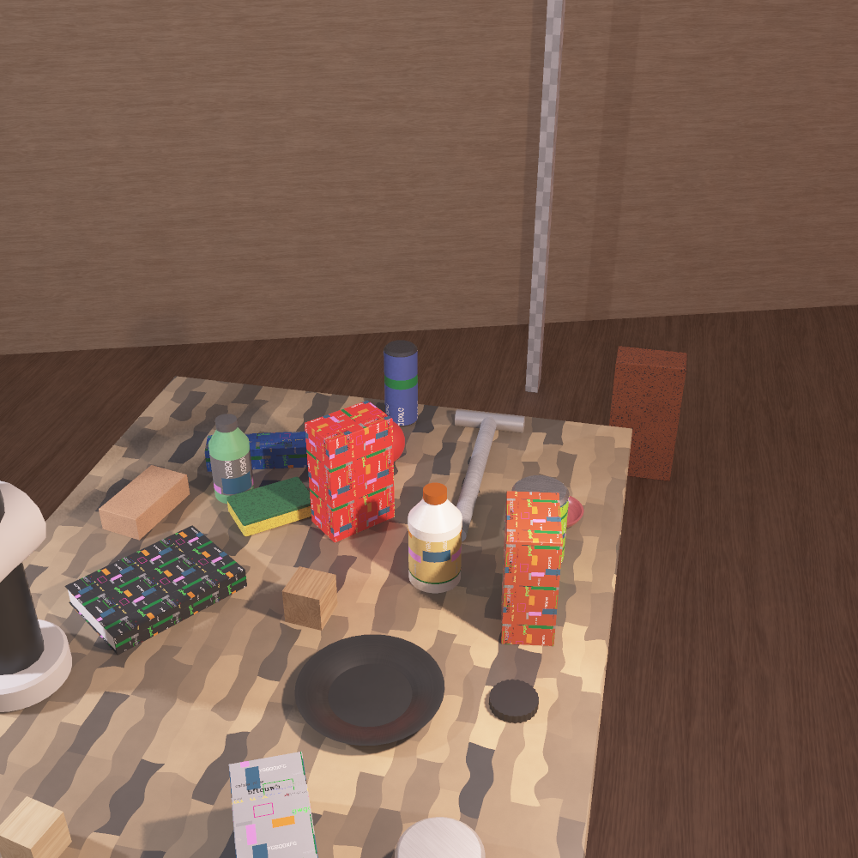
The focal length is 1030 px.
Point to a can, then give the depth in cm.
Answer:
(401, 382), 161.7 cm

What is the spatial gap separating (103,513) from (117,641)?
0.253 m

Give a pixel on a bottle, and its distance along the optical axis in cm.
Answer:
(434, 541), 127.9 cm

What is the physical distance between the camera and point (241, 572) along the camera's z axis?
1.318m

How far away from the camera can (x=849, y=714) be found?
2.331 m

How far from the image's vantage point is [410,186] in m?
3.664

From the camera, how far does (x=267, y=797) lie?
0.968 meters

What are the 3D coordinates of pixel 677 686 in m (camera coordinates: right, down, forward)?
(0.579, 0.601, 2.402)

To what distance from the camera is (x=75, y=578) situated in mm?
1348

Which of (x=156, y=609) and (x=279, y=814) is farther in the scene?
(x=156, y=609)

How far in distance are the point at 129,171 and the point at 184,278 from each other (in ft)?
1.394

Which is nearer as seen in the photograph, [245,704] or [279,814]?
[279,814]

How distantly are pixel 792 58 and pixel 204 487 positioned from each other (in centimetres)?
296.2

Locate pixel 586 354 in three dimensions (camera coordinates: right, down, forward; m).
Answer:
(0.580, -0.274, 3.800)

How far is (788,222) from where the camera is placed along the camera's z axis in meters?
3.931

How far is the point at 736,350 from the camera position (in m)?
3.828

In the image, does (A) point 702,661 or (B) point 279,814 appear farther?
(A) point 702,661

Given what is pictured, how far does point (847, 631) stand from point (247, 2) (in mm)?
2565

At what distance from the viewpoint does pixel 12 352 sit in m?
3.801
